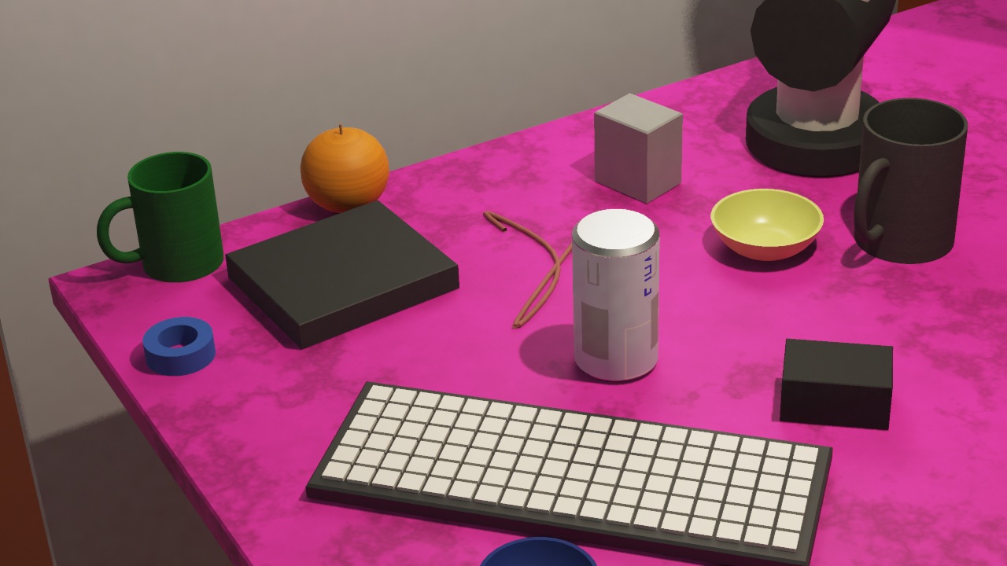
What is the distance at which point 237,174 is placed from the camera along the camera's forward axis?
1857mm

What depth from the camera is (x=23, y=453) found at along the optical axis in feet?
8.215

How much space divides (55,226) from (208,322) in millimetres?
353

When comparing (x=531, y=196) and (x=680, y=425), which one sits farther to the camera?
(x=531, y=196)

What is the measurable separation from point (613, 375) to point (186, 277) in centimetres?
39.3

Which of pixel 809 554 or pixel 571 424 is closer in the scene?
pixel 809 554

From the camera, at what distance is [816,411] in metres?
1.345

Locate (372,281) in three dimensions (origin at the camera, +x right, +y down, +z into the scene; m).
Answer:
(-0.108, -0.001, 1.493)

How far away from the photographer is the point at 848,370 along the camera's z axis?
4.399 feet

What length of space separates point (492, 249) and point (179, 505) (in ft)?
2.070

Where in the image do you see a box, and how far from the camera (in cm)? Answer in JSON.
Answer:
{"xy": [341, 273], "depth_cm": 150.6}

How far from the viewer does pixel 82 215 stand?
5.862ft

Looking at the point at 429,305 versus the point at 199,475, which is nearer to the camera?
the point at 199,475

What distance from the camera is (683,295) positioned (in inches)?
59.22

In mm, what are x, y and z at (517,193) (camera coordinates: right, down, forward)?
(13, -81, 1653)

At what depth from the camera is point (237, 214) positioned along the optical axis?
187.9 cm

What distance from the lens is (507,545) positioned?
1219 mm

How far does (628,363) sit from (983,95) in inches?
23.32
